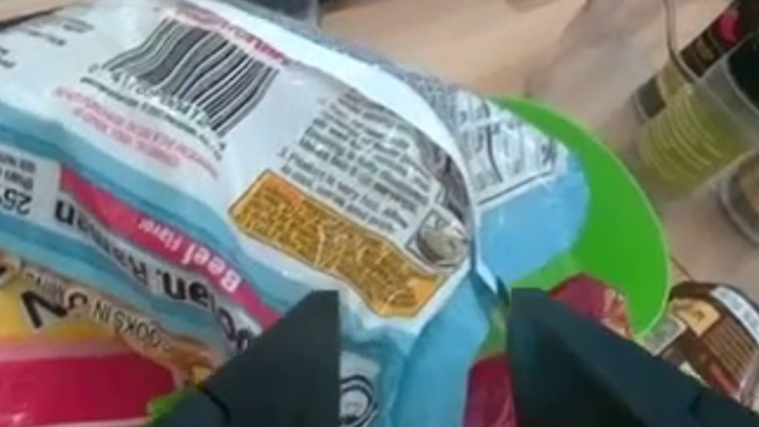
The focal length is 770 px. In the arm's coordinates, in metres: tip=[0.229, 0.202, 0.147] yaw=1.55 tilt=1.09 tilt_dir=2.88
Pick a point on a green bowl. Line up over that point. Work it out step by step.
Green bowl: at (621, 251)
Where the gripper would land: (366, 385)
Error right in the picture ≈ 0.172 m
Error up in the picture ≈ 0.140 m
Picture right, in the arm's axes = (cos(yaw), sin(yaw)) = (cos(1.55), sin(1.55)) = (0.021, 1.000)
Picture up, in the arm's axes = (-sin(yaw), cos(yaw)) = (-1.000, 0.021)
Move = error right * picture right + error up * picture up = 0.172 * (0.021, 1.000) + 0.140 * (-1.000, 0.021) = (-0.136, 0.175) m
Target = tip + move = (0.229, 0.202) + (-0.136, 0.175) = (0.093, 0.377) m
Length of the move = sqrt((-0.136)^2 + 0.175^2) = 0.222 m
Lined up before the move (within 0.02 m)? 0.222 >= 0.02, so no
